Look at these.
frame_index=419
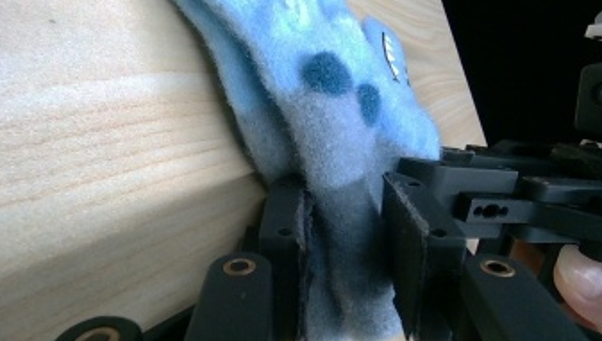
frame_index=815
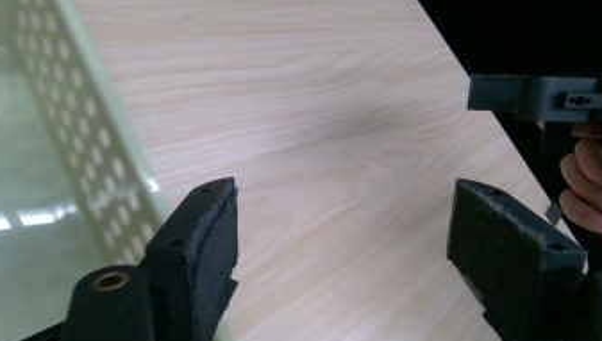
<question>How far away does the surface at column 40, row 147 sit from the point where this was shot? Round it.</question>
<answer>roughly 21 cm</answer>
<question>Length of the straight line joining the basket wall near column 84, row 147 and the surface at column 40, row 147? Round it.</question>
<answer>roughly 5 cm</answer>
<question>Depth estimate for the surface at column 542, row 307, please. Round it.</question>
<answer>roughly 7 cm</answer>
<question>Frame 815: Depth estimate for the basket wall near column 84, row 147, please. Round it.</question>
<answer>roughly 18 cm</answer>
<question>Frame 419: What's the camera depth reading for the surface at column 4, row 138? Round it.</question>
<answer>roughly 6 cm</answer>
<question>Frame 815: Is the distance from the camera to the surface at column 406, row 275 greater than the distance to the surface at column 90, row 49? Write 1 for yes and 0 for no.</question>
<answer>1</answer>
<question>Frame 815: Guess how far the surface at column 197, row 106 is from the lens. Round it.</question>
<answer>roughly 28 cm</answer>
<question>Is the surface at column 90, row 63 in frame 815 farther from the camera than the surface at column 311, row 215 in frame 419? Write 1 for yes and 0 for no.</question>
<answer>1</answer>
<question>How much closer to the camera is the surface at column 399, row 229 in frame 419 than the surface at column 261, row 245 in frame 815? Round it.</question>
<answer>17 cm</answer>
